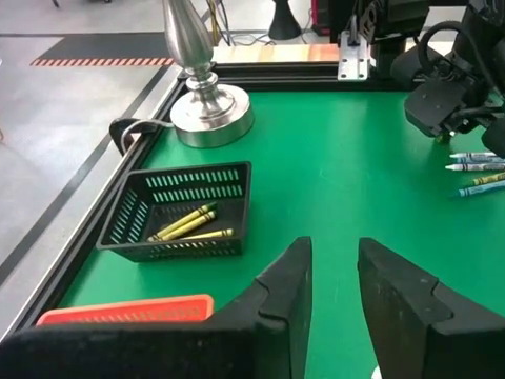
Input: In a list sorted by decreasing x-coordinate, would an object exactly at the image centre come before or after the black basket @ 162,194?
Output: before
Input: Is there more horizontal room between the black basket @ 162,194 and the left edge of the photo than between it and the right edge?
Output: no
